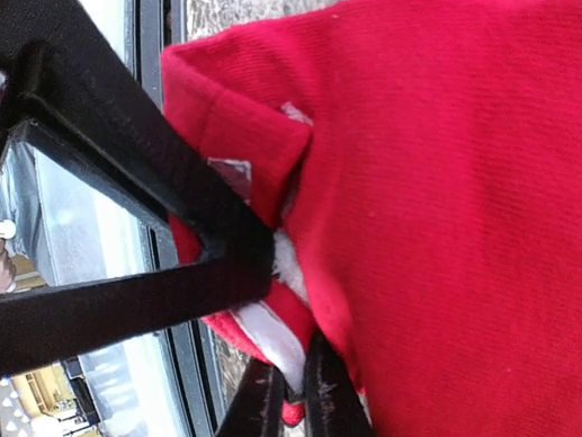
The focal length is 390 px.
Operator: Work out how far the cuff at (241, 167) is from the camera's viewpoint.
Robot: The camera's distance to the cuff at (241, 167) comes out to 7 cm.
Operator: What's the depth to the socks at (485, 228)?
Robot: The camera's distance to the socks at (485, 228) comes out to 5 cm.
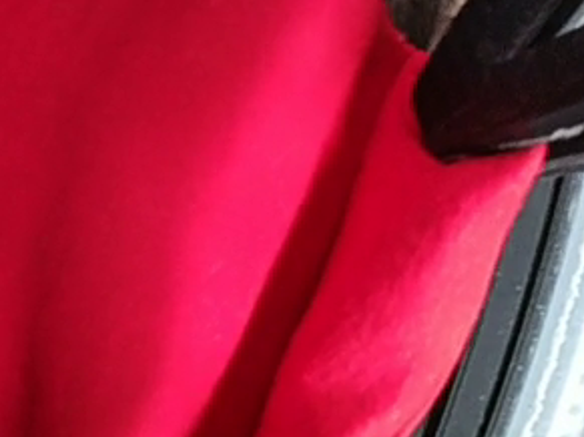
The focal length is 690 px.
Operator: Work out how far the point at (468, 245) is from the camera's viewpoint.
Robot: The camera's distance to the point at (468, 245) comes out to 9 cm.
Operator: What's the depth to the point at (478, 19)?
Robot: The camera's distance to the point at (478, 19) comes out to 9 cm.
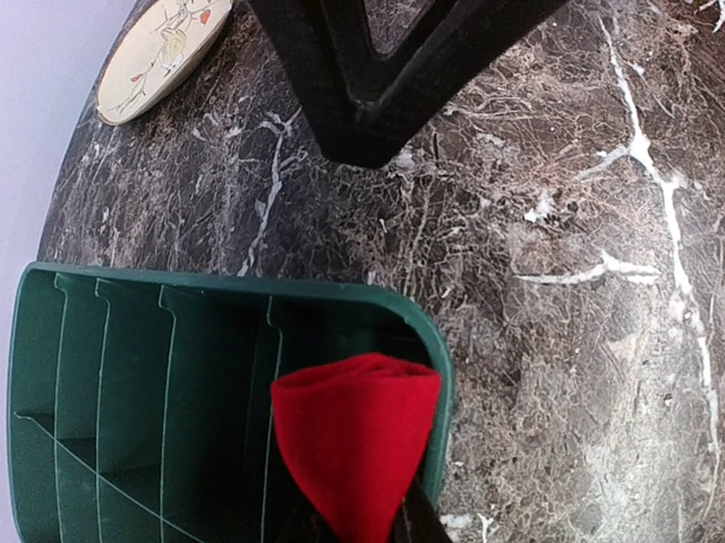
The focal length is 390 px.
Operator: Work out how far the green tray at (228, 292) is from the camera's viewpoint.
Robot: The camera's distance to the green tray at (228, 292) comes out to 14 cm.
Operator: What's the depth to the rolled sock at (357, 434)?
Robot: The camera's distance to the rolled sock at (357, 434) comes out to 7 cm.
